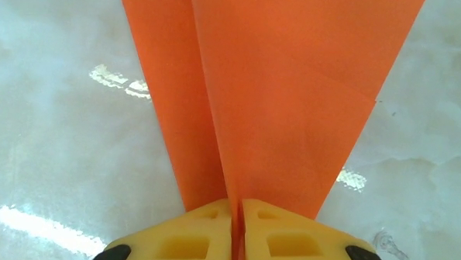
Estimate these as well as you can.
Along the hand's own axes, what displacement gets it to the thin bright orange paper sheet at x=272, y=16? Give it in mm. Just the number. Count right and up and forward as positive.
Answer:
+10, +54, +28
